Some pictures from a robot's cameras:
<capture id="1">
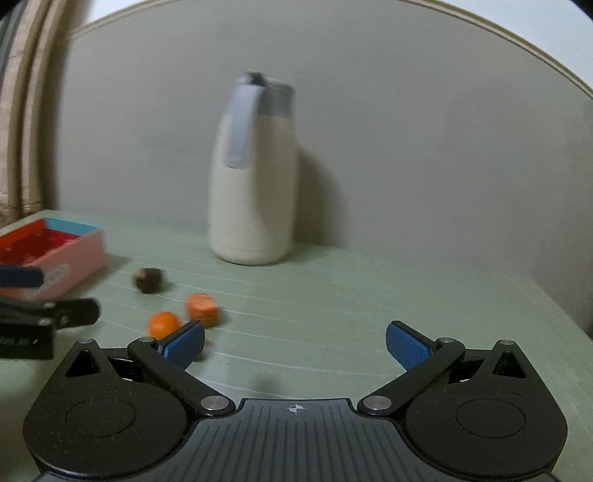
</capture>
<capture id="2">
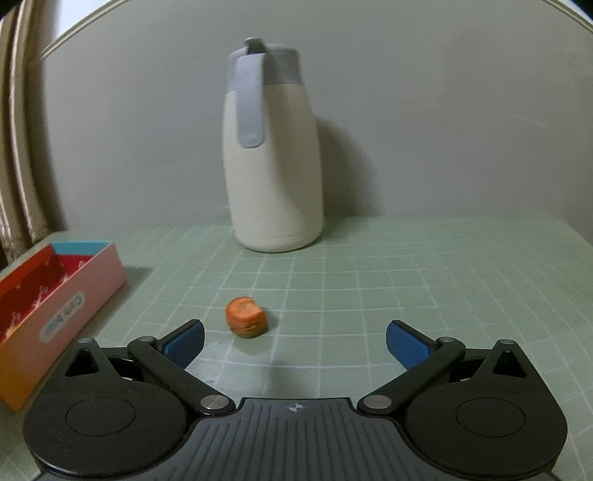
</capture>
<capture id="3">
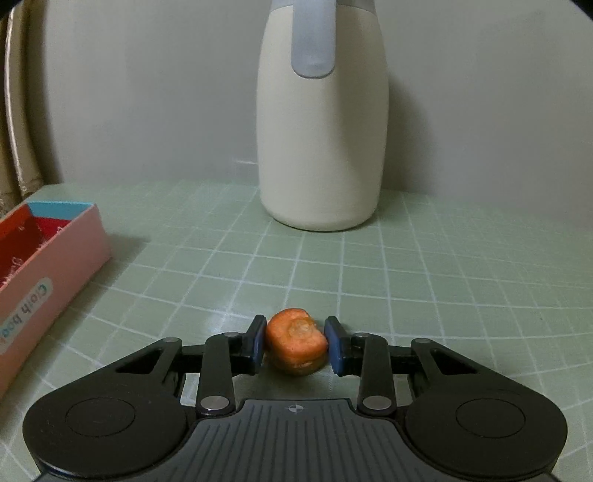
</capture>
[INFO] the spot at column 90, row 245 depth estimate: 0.20 m
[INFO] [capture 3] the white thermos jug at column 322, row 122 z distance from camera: 0.20 m
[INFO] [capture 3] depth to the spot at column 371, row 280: 0.21 m
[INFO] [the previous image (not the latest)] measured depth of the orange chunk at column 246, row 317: 0.22 m
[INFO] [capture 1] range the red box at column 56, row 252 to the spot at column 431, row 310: 0.47 m
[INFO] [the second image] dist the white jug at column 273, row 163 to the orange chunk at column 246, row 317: 0.18 m
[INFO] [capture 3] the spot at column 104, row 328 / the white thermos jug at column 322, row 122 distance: 0.23 m
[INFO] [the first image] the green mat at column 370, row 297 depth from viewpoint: 0.35 m
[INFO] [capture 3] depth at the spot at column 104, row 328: 0.17 m
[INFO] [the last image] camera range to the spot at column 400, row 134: 0.33 m
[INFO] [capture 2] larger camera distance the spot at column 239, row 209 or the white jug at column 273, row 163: the spot at column 239, row 209
